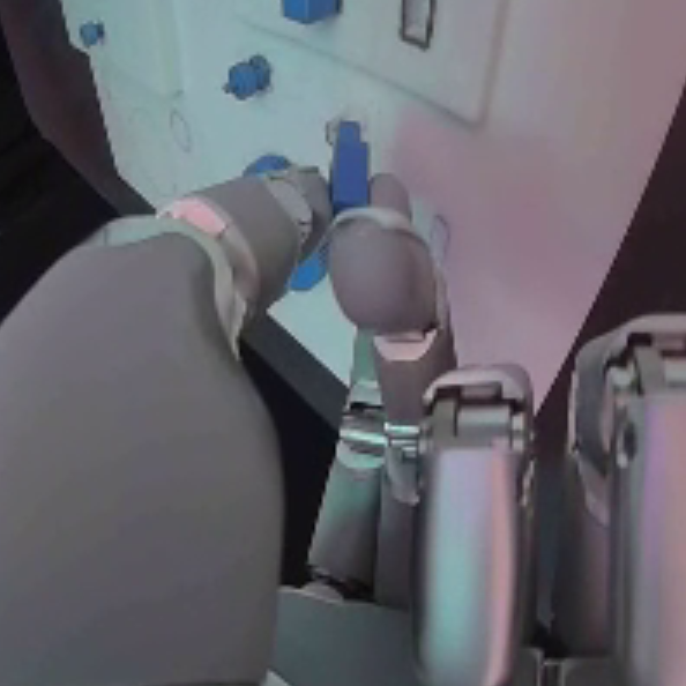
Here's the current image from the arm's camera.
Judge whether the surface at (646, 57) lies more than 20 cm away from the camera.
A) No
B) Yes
A

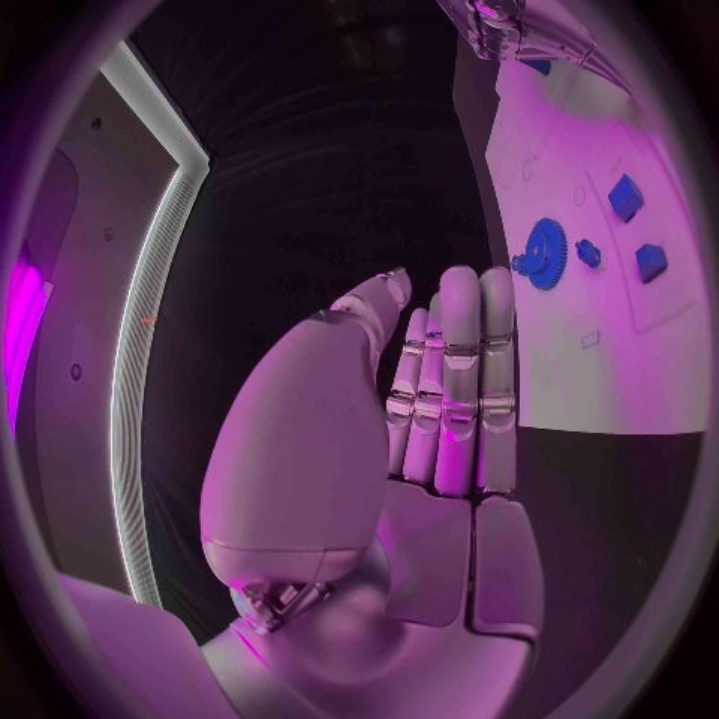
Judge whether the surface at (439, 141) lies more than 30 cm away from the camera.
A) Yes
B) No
A

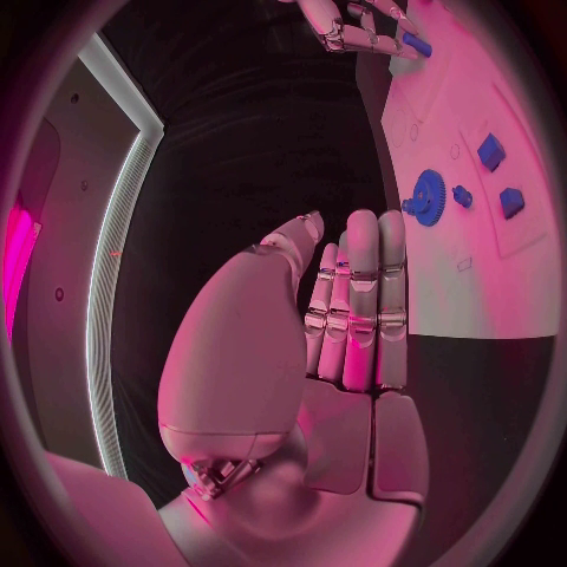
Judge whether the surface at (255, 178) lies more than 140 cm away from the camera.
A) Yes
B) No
B

